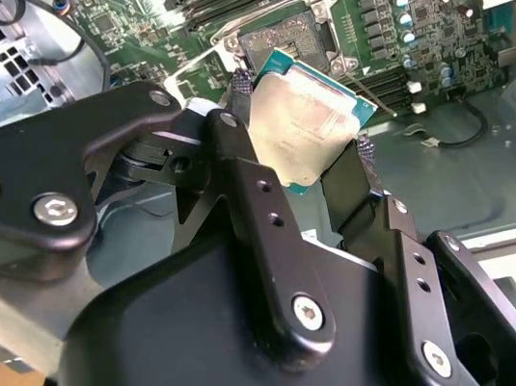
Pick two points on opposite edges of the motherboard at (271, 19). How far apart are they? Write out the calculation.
True span ≈ 32.4 cm
Edge pixels: (73, 19), (511, 19)
Span in pixels = 511 − 73 = 438 px
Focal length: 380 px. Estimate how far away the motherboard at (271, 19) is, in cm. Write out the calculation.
Depth = focal length × true span / span in pixels = 380 × 32.4 / 438 = 28.1 cm
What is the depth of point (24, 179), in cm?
6.2
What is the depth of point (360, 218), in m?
0.13
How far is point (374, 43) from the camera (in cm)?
29.0
